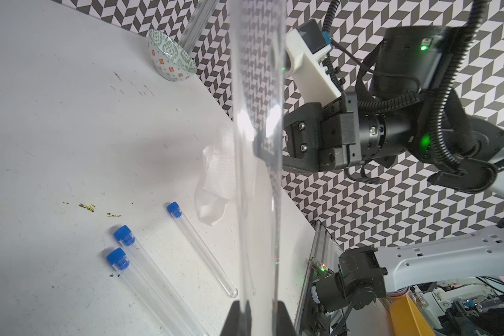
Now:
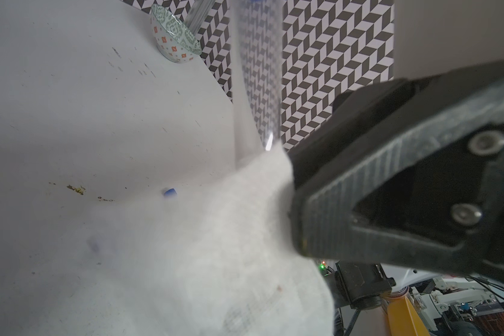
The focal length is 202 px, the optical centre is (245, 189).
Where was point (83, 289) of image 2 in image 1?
[98, 300]
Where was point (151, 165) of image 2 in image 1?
[154, 180]
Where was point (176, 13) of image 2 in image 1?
[171, 35]
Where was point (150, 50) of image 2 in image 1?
[149, 71]
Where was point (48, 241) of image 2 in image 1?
[65, 256]
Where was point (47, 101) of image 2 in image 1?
[58, 127]
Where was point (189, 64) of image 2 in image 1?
[185, 82]
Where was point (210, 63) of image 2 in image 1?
[205, 79]
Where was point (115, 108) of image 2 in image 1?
[119, 129]
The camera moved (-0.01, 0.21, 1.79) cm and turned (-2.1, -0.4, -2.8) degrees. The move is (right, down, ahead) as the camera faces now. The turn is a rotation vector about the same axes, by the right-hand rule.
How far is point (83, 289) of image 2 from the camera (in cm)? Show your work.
Match in image 1: (98, 300)
Lens distortion: small, but non-square pixels can throw off triangulation
Depth ≈ 18.0 cm
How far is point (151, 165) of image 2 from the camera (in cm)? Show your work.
Match in image 1: (154, 180)
Lens distortion: small
With the camera's turn undone = (154, 180) rotated by (2.1, 0.4, 2.8) degrees = (156, 168)
Parallax in x = 156 - 151 = 5 px, too small to triangulate
Depth ≈ 29.9 cm
